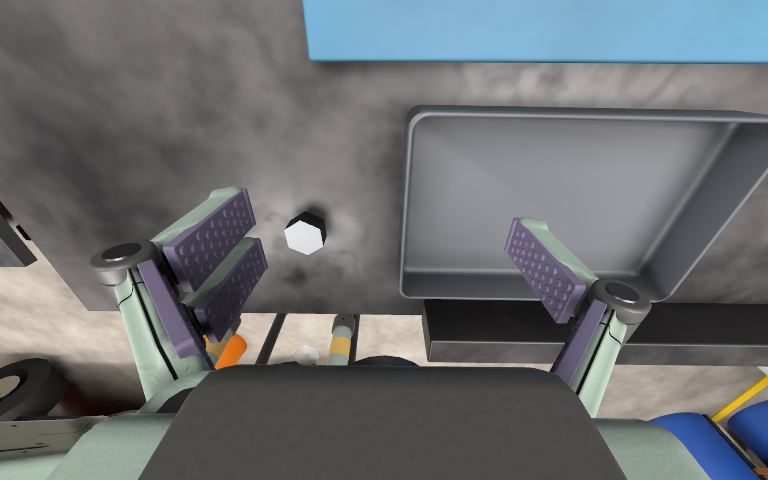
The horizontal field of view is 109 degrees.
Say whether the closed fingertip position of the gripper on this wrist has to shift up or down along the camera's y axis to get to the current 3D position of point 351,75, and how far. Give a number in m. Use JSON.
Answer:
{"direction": "up", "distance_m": 0.098}

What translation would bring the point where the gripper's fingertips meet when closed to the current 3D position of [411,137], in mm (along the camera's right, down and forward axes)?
(16, -54, 23)

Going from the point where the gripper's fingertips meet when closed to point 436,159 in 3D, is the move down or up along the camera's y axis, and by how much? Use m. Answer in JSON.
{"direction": "up", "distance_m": 0.053}

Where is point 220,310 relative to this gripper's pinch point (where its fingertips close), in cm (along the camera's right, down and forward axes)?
(-6.2, 3.1, -2.9)

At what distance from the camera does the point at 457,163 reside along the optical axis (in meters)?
0.20

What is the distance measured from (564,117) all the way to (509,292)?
0.445 ft

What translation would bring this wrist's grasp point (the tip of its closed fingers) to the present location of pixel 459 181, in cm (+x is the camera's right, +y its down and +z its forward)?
(5.6, -3.9, 7.0)

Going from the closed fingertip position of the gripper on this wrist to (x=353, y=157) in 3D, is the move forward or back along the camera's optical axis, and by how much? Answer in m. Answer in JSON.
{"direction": "forward", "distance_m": 0.064}

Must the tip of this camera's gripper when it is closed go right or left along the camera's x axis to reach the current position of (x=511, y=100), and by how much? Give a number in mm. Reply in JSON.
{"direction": "right", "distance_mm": 82}

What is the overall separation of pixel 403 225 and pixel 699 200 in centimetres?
21.8

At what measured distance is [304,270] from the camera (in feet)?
0.83

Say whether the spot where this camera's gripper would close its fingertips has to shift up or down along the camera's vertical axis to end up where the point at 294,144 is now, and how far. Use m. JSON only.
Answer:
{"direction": "up", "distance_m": 0.063}

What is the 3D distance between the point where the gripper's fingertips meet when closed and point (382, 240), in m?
0.10

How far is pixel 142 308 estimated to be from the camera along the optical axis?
0.199ft

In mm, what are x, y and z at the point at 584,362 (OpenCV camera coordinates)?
(48, 29, 65)

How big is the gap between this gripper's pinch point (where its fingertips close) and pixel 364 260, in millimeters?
117

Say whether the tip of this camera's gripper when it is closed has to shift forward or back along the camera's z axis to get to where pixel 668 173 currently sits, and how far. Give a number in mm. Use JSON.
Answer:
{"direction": "forward", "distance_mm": 66}

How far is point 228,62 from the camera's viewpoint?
0.546ft

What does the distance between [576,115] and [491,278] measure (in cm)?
13.9

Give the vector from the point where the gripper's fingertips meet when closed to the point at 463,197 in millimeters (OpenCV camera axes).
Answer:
(61, -29, 77)
